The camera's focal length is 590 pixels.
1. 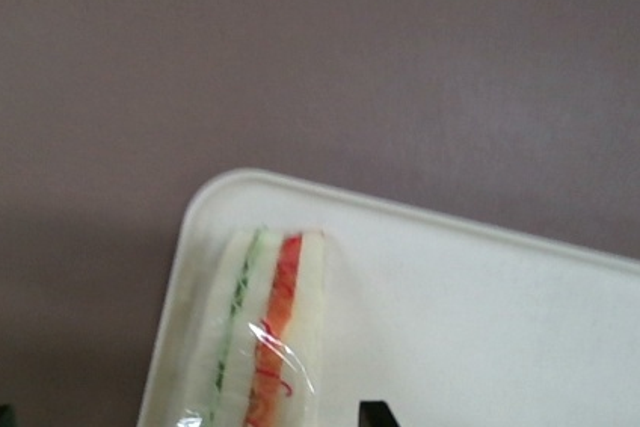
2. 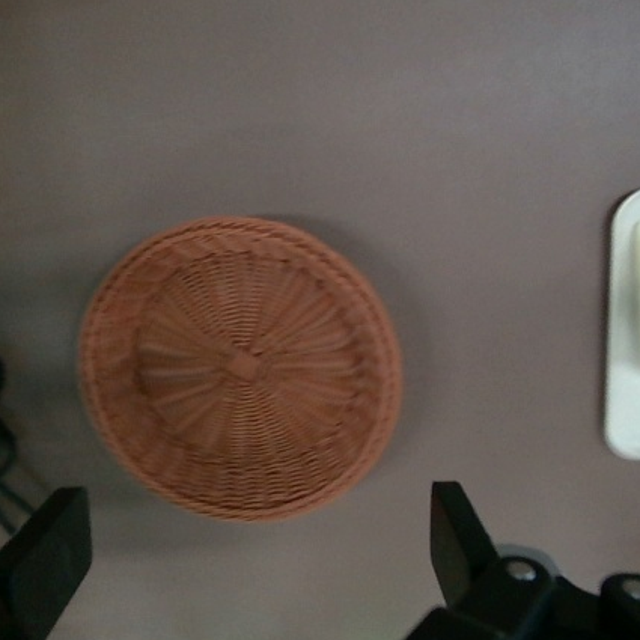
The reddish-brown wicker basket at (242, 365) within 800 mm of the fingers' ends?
Yes
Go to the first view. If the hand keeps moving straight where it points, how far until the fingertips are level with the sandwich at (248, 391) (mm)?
About 100 mm.
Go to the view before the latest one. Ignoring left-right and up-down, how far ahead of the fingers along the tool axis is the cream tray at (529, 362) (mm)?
About 116 mm.
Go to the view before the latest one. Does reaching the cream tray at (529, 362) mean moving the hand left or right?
My answer: right.
